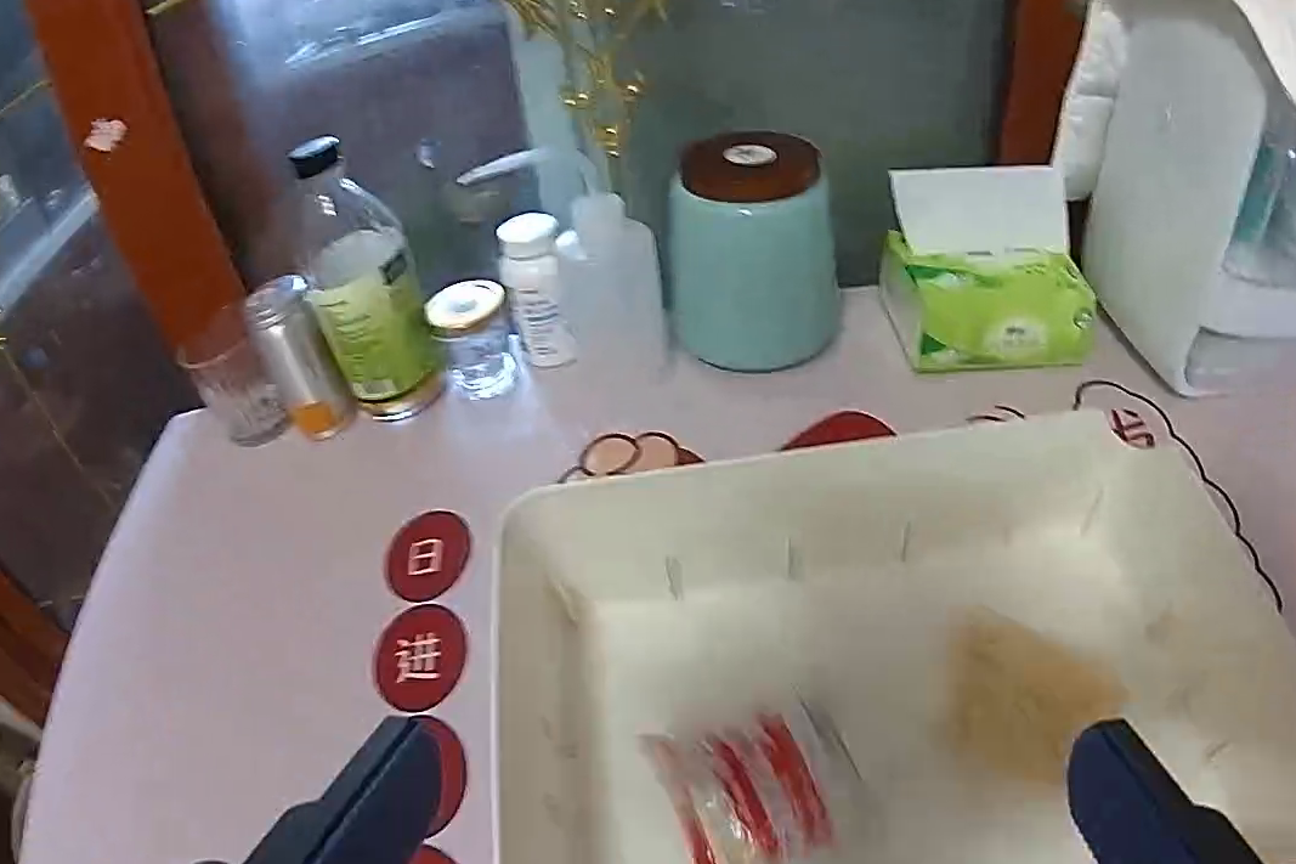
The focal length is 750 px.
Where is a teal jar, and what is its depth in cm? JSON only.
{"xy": [752, 252], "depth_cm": 42.3}
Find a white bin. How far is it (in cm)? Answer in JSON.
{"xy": [1275, 642], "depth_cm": 25.3}
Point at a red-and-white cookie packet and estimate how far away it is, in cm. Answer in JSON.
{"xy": [752, 790], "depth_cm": 31.2}
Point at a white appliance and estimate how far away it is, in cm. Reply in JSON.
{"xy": [1263, 178], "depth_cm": 33.5}
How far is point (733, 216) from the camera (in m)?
0.408
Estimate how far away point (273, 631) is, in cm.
37.1
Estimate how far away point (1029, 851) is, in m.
0.285
